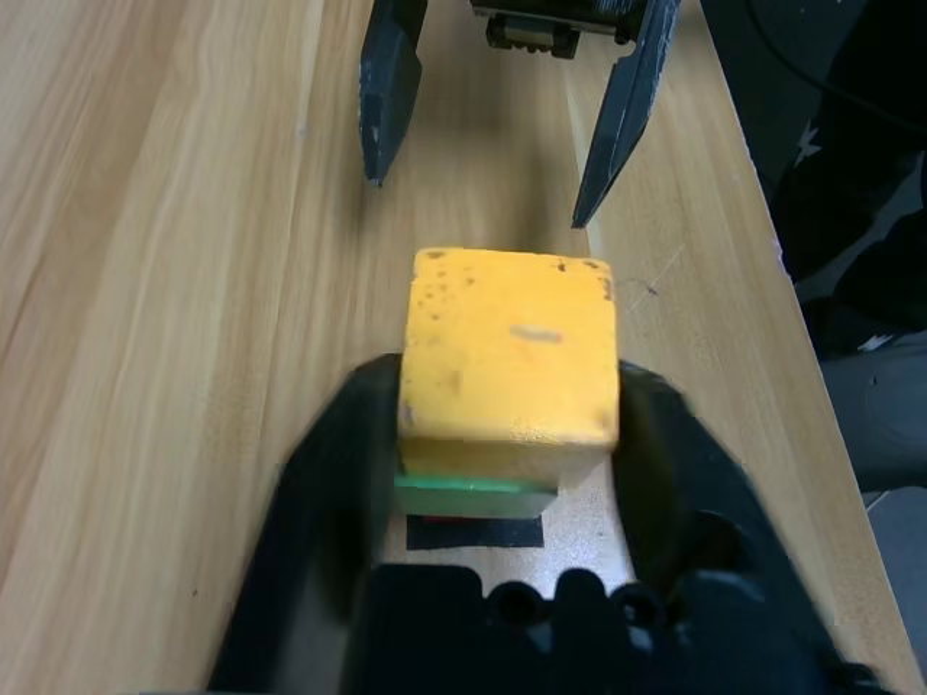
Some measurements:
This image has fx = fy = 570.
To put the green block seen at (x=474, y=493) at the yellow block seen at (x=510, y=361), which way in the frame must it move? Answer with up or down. up
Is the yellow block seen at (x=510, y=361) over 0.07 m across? no
